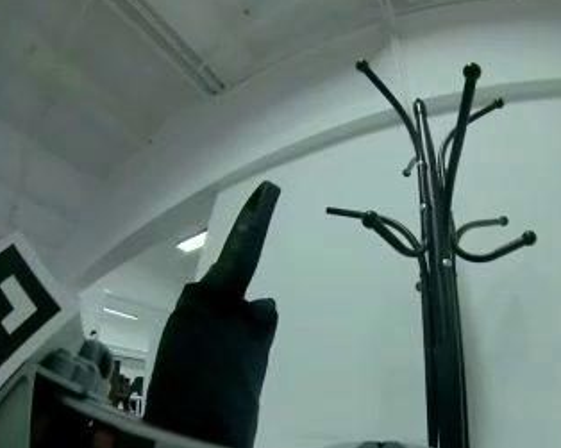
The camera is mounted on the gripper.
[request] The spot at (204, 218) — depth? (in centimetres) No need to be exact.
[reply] Close to 205cm.
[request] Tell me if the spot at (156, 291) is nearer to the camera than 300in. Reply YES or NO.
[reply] YES
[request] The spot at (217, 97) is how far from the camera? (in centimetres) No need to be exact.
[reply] The camera is 296cm from the spot at (217, 97).
